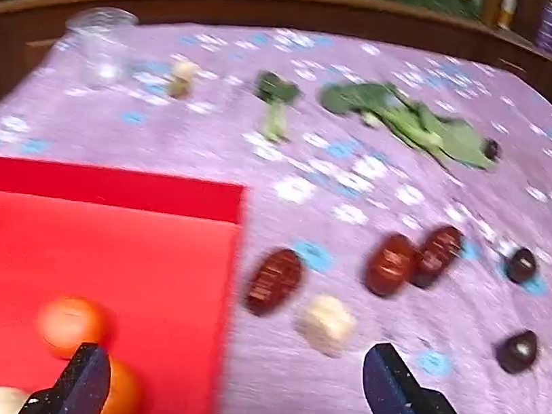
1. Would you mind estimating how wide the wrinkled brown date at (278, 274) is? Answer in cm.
Around 2.3 centimeters
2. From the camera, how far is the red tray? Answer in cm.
Around 27.0 centimeters
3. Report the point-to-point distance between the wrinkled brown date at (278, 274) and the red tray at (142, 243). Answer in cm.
Around 9.3 centimeters
